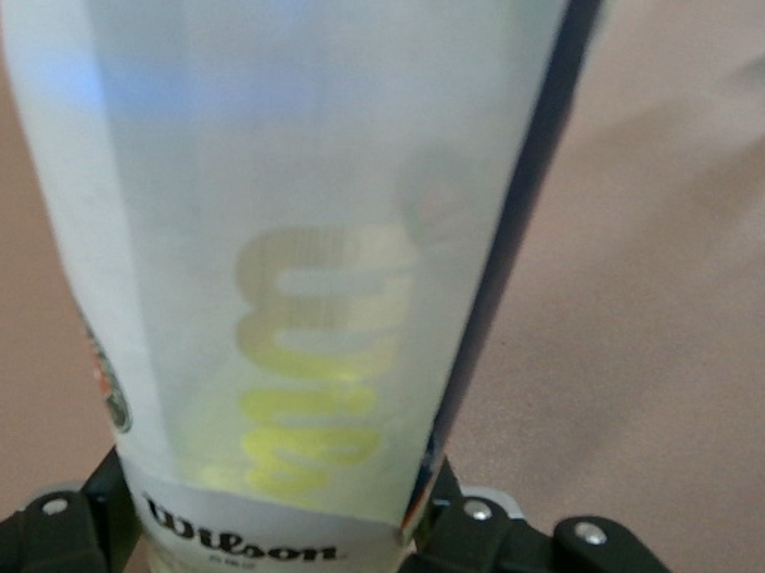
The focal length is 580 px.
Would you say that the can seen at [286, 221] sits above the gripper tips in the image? Yes.
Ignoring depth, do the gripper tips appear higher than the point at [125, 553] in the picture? Yes.
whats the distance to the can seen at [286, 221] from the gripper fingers 120 millimetres.
